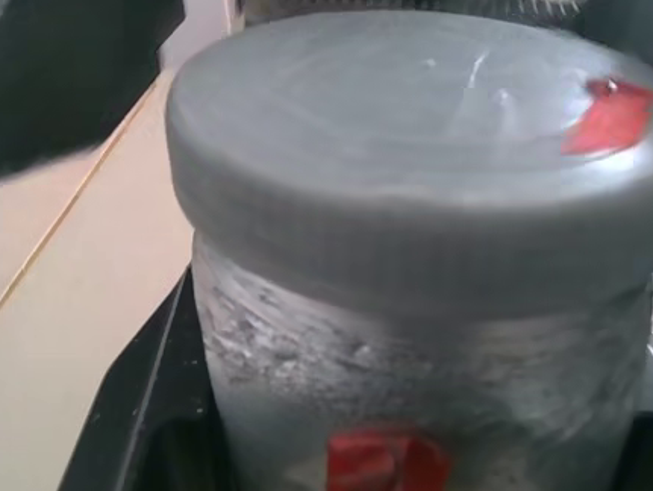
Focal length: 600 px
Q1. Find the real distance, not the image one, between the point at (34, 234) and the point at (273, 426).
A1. 41.4 cm.

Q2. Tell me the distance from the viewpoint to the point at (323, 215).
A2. 5.2 cm.

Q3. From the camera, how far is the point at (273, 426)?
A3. 5.9 cm.

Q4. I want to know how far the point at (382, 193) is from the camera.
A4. 5.1 cm.

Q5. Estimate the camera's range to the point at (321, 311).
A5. 5.5 cm.

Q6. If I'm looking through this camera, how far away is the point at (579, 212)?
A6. 5.1 cm.

